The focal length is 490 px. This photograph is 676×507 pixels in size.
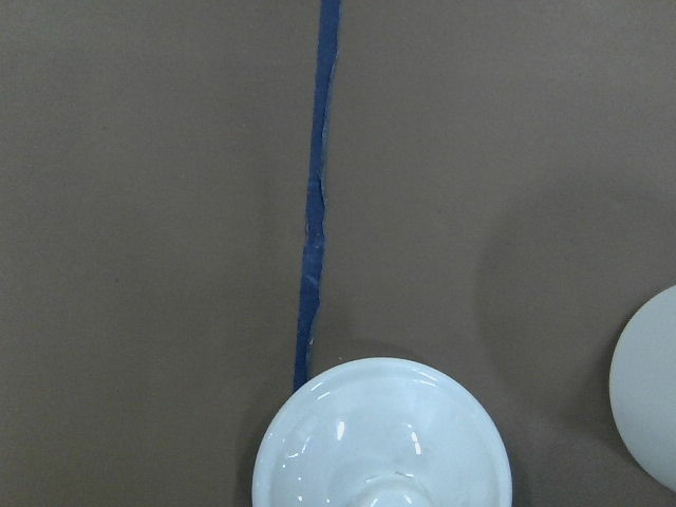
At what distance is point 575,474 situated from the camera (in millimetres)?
220

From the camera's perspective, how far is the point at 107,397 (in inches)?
8.54

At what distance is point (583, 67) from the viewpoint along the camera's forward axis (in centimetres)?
23.2

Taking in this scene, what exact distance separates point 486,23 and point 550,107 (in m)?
0.05

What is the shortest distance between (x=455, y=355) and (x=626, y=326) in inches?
3.04

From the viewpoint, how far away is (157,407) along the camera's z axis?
217 mm

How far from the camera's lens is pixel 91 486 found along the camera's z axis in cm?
21.4

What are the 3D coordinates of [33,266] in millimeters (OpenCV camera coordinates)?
(-137, 5, 220)

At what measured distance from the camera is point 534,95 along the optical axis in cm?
23.1

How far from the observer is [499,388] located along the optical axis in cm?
22.1

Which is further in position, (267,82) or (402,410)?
(267,82)

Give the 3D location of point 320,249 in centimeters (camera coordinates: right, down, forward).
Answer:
(-0.8, -0.3, 22.3)

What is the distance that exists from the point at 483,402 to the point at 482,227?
0.260ft

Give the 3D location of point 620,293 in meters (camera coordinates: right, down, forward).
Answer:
(0.130, 0.017, 0.226)

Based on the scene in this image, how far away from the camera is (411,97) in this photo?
0.751ft

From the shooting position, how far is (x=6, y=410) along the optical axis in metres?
0.21

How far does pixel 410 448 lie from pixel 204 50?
7.84 inches

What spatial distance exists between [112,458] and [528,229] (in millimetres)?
213

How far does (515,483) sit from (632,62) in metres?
0.20

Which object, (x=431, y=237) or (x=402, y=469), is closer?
(x=402, y=469)
